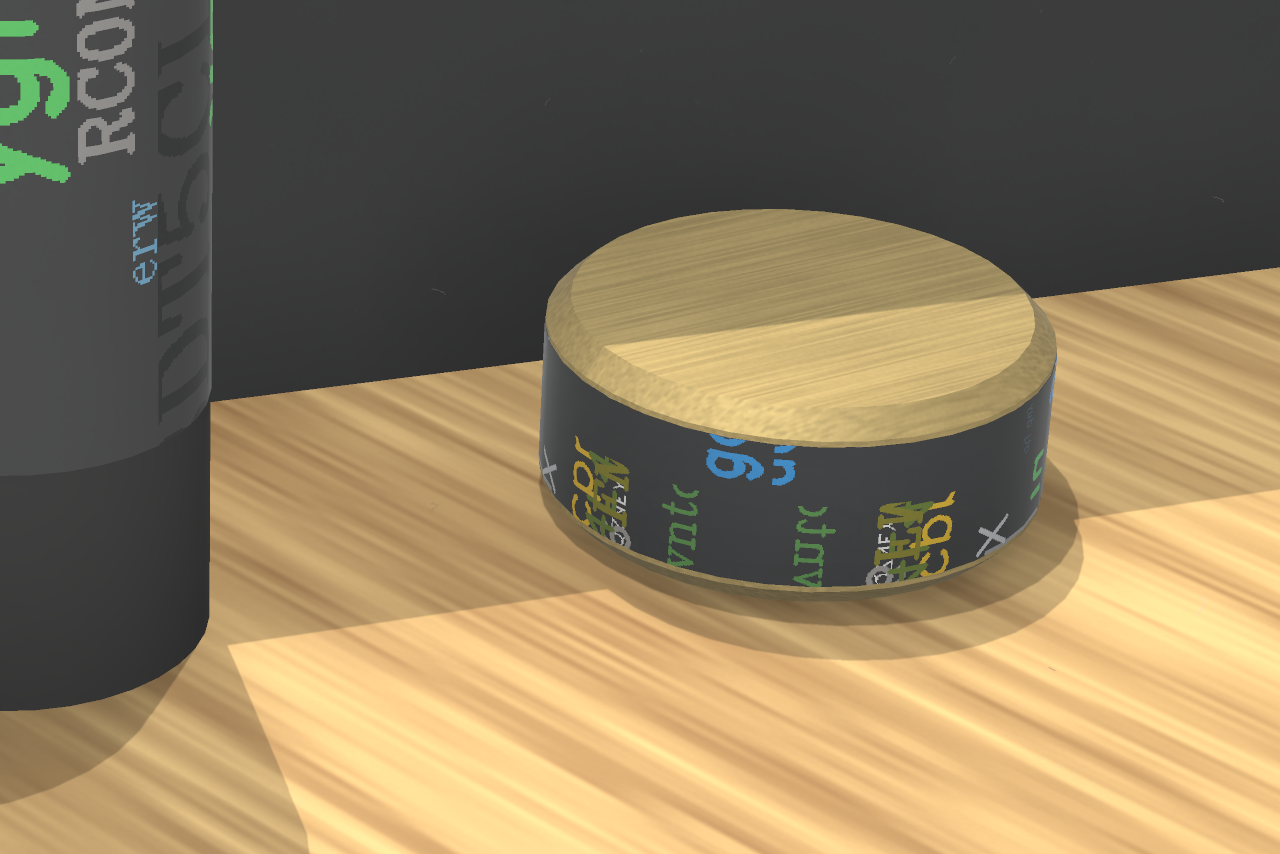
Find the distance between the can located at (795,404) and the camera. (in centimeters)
64.0 centimetres, roughly.
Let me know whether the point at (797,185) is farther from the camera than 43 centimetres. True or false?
true
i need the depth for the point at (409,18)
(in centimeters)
The camera is 68.9 centimetres from the point at (409,18).
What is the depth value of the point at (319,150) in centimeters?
I'd estimate 69.4 centimetres.
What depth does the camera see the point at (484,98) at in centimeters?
Somewhere near 70.1 centimetres.
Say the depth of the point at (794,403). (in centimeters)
Close to 64.0 centimetres.
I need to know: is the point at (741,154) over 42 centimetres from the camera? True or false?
true
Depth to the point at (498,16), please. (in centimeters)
I'd say 69.5 centimetres.
